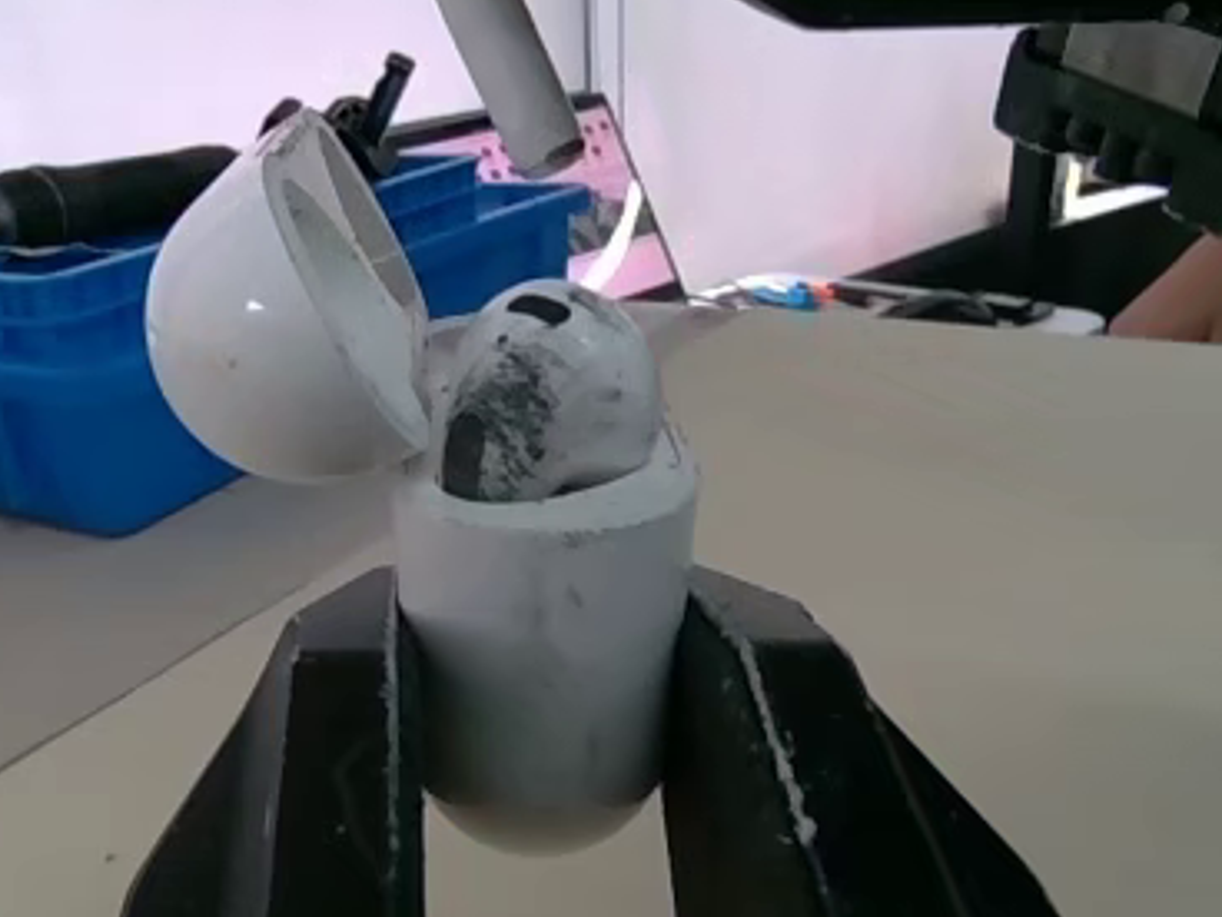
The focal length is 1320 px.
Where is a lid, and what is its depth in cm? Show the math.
Pixel: (280, 297)
Edge pixels: (210, 186), (363, 470)
Apparent size = √((363 − 210)² + (470 − 186)²) = 323 px
True size ≈ 1.9 cm
Distance = focal length × true size ÷ apparent size = 1320 × 1.9 ÷ 323 = 7.8 cm
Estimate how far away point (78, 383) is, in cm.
38.5
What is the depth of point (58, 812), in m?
0.27
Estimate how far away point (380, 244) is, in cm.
9.0
